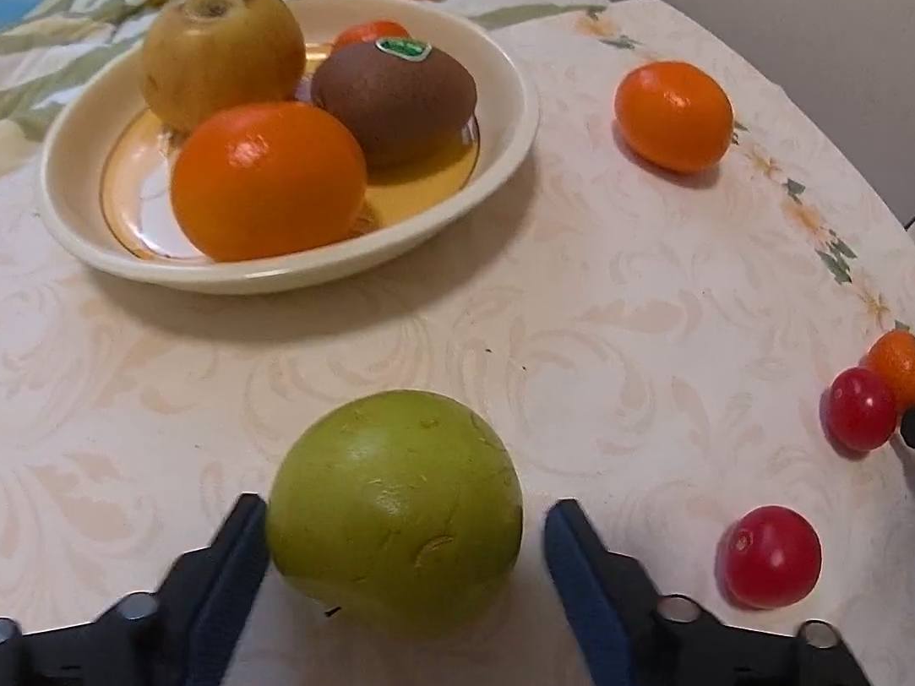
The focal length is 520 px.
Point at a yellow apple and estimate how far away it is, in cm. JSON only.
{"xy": [219, 46], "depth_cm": 15.7}
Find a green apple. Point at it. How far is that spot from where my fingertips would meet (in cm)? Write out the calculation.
Where the fingertips would meet: pixel (410, 507), depth ≈ 13.1 cm
Green apple: pixel (393, 519), depth ≈ 8.7 cm
Forward = object depth − fingertip depth = 8.7 − 13.1 = -4.4 cm
Right of the fingertips ≈ -0.3 cm
Down from the fingertips ≈ -1.0 cm
Straight-line distance = √(forward² + right² + down²) = √((-4.4)² + (-0.3)² + (-1.0)²) = 4.5 cm
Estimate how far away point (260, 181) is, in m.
0.127
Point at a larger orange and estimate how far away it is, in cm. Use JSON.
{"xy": [266, 180], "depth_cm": 12.8}
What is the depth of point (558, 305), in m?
0.169
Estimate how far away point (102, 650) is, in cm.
5.9
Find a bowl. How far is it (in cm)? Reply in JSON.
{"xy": [97, 119], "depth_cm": 18.5}
